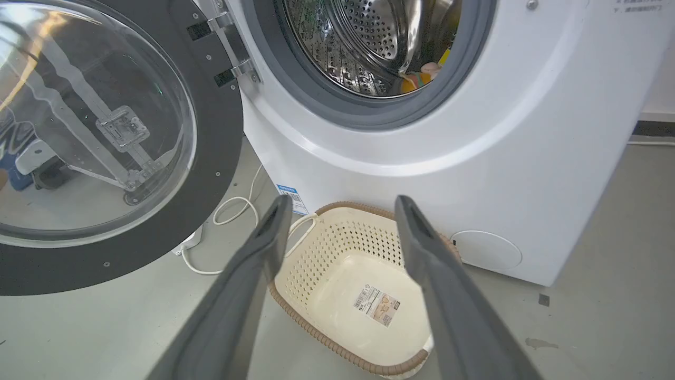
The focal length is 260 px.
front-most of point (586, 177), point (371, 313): Point (586, 177).
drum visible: Yes.
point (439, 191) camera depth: 408 millimetres.
